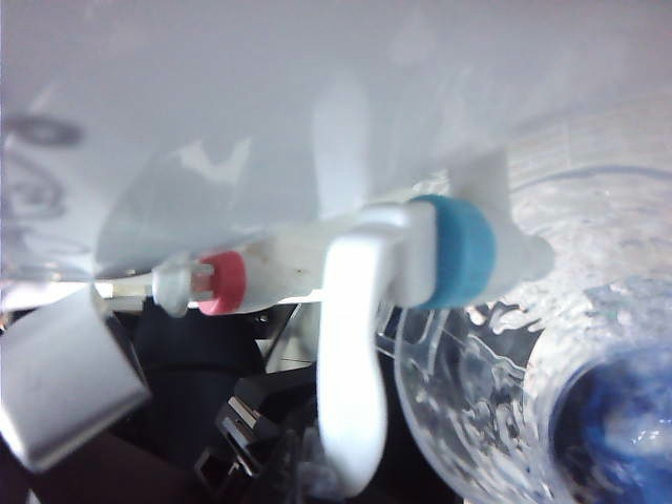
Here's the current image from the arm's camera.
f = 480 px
Prompt: A lid slides in horizontally and hides the vertical switch at pixel (353, 369) only after hiding the blue collar at pixel (455, 252). From which side of the image does it enter: right or left?
A: right B: left
Response: A

Prompt: Imagine wiping the image blank with a sideways stroke beginning at the right border. Does the red-collared tap at pixel (223, 282) vanish ahead of the centre point?
A: no B: yes
Response: A

Prompt: For the red-collared tap at pixel (223, 282) to come early in a sideways sweep across the picture, which side should the sweep start on, left or right?
A: right B: left
Response: B

Prompt: Which vertical line of a 3x3 composition grid lies closer to the blue collar at pixel (455, 252): left or right?
A: left B: right
Response: B

Prompt: When a scanner sweeps this picture from top to bottom, does it reach the blue collar at pixel (455, 252) later than the vertical switch at pixel (353, 369)?
A: yes B: no
Response: B

